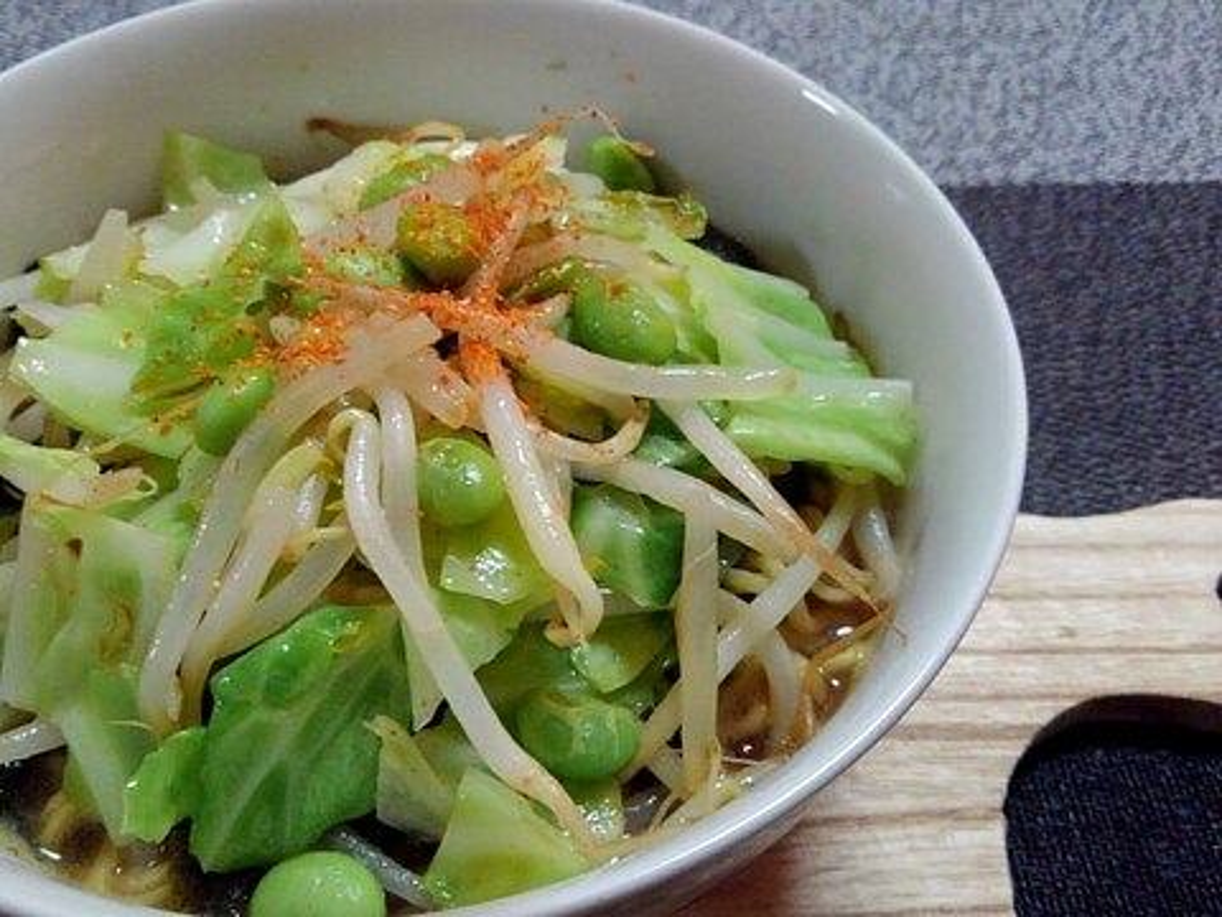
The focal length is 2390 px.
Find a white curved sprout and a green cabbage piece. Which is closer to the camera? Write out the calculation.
White curved sprout: pixel (441, 635), depth: about 25.3 cm
Green cabbage piece: pixel (815, 357), depth: about 30.0 cm
Compare the depths: 25.3 < 30.0
Answer: white curved sprout
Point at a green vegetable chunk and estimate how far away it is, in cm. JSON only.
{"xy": [296, 737], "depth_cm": 25.8}
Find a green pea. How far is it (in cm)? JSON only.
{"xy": [579, 734], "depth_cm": 25.8}
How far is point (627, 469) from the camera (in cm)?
27.0
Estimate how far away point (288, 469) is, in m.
0.263
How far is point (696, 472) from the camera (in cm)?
27.6
